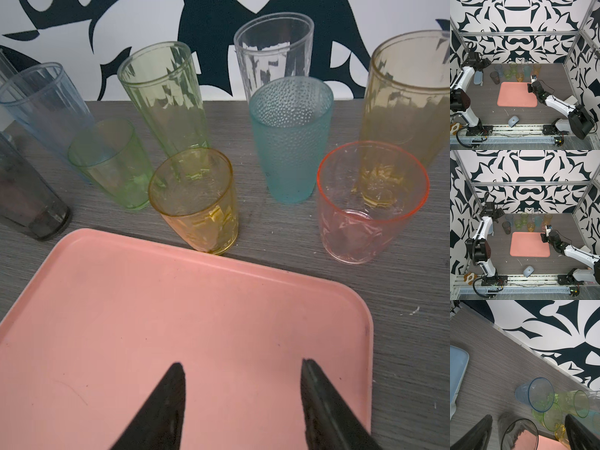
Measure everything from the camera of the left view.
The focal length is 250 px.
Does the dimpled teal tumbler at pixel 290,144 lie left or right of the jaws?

Right

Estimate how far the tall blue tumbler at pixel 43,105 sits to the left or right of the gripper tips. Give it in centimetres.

23.5cm left

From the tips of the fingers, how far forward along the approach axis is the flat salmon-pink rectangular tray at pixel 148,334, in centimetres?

About 12.4cm

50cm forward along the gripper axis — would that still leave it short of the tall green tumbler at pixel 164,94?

No

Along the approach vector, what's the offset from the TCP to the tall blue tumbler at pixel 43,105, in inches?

About 10.6in

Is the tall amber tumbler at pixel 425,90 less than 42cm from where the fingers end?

Yes

